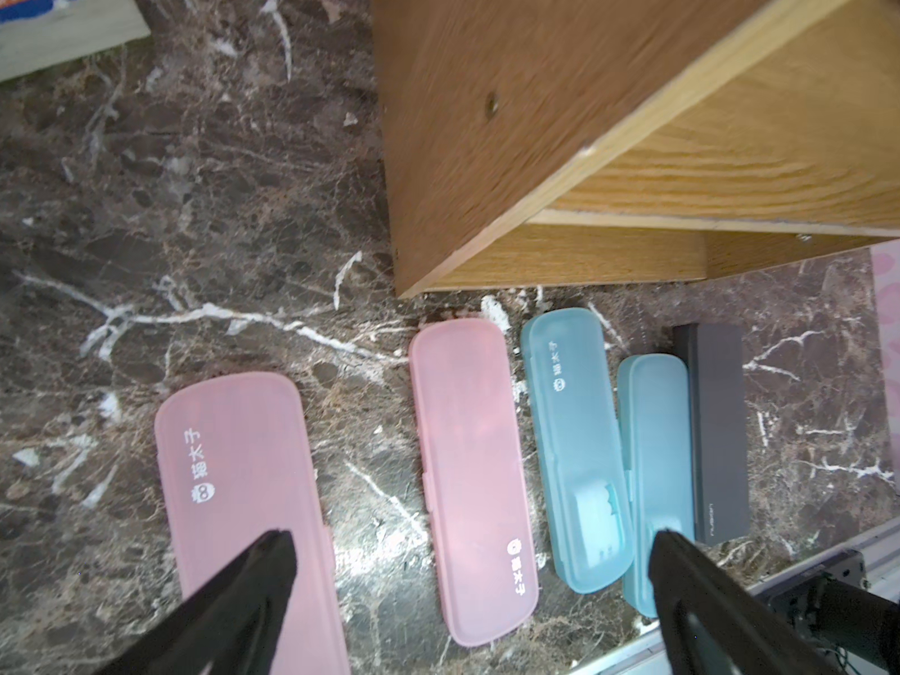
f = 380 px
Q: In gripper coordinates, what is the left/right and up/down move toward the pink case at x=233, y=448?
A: Left: 135 mm, down: 63 mm.
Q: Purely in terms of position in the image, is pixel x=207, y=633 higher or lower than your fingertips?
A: Lower.
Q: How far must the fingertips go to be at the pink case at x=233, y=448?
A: 182 mm.
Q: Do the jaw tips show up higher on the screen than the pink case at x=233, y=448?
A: No.
